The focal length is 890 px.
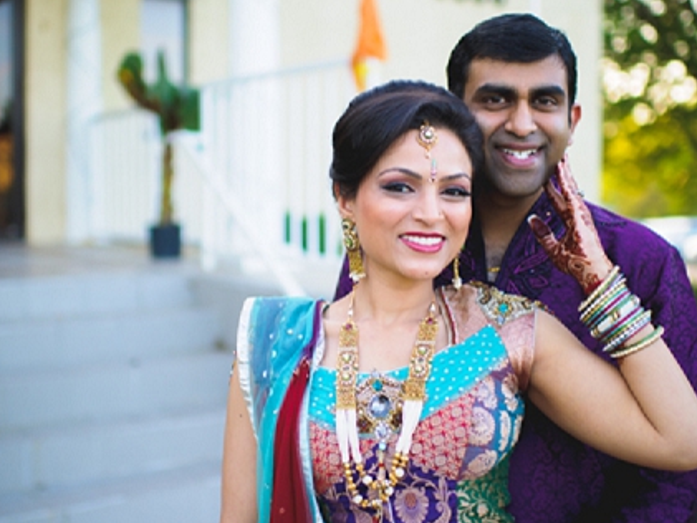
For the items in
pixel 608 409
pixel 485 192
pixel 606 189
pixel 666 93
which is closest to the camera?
pixel 608 409

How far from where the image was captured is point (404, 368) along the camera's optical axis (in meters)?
1.78

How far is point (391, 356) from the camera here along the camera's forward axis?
181 cm

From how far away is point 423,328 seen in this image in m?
1.82

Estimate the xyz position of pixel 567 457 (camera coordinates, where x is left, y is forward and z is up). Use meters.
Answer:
(-0.46, 1.92, -0.42)

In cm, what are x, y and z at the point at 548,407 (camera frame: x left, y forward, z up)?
(-40, 180, -29)

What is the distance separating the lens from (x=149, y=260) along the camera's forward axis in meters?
6.34

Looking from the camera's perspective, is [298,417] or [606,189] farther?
[606,189]

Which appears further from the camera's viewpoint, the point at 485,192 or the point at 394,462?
the point at 485,192

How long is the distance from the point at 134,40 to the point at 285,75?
3.29 m

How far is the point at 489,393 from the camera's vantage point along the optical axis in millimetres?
1745

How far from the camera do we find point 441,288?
6.31 ft

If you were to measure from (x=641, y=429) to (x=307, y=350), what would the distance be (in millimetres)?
664

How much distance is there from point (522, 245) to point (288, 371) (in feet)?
1.99

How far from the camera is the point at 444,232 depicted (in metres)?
1.76

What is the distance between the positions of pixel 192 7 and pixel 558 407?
743 cm

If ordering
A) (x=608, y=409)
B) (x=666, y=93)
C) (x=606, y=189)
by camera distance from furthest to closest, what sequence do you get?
(x=606, y=189) > (x=666, y=93) > (x=608, y=409)

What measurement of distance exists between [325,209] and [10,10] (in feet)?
13.3

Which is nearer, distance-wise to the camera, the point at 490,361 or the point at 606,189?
the point at 490,361

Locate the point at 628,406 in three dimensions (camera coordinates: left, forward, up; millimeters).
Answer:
(-521, 1680, -270)

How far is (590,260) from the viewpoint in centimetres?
168

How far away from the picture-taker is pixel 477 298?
187cm

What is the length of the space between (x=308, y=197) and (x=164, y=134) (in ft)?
5.56
